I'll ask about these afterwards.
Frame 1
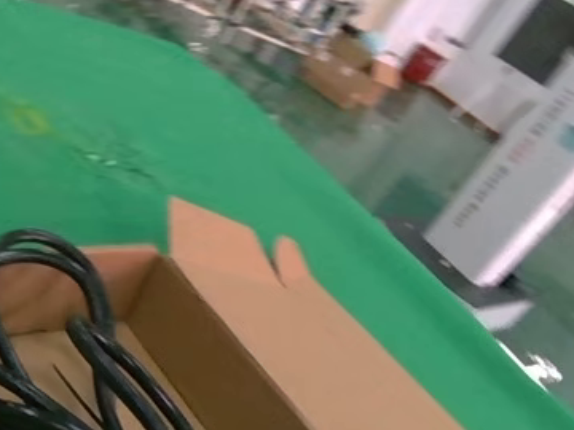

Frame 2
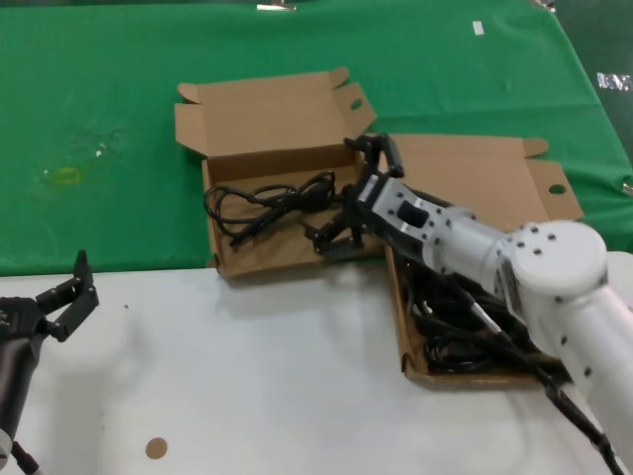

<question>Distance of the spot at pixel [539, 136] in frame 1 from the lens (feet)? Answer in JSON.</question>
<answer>{"estimate_ft": 7.5}</answer>
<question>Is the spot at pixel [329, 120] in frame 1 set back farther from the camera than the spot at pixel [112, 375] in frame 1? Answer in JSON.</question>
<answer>{"estimate": true}</answer>
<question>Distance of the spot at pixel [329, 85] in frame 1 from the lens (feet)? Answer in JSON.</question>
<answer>{"estimate_ft": 16.7}</answer>
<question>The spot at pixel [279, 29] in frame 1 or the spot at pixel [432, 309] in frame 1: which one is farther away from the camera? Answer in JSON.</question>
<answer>{"estimate": "spot at pixel [279, 29] in frame 1"}</answer>
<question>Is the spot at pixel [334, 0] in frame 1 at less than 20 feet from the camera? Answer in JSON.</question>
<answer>{"estimate": true}</answer>
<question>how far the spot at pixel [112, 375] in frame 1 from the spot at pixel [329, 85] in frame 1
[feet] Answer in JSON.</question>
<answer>{"estimate_ft": 16.4}</answer>
